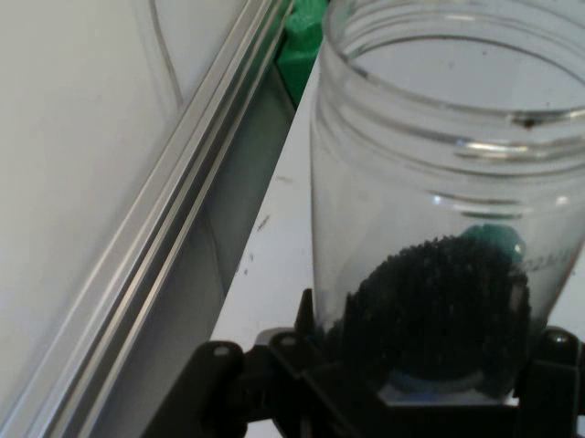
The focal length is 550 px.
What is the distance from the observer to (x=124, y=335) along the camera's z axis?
1.762 feet

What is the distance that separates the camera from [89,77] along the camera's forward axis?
0.596 m

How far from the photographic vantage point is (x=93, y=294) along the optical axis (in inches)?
21.26

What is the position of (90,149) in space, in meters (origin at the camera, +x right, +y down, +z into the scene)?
(-0.217, -0.075, 0.597)

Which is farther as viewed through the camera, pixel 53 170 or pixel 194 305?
pixel 194 305

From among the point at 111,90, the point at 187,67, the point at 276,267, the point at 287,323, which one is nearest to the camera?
the point at 287,323

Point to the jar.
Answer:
[439, 182]

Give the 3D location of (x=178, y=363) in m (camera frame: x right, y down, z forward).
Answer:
(-0.145, 0.185, 0.708)

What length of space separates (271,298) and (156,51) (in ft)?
1.301

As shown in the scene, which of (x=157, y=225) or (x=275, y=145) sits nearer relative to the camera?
(x=157, y=225)

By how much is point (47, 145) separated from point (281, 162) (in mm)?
231

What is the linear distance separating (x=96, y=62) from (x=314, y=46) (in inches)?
13.24

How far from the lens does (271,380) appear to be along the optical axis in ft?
0.430

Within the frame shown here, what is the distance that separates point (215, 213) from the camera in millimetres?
781

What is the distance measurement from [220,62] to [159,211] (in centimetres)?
26.0

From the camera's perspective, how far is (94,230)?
0.593 metres

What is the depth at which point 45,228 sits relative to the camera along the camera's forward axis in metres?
0.543

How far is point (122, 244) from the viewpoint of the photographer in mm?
570
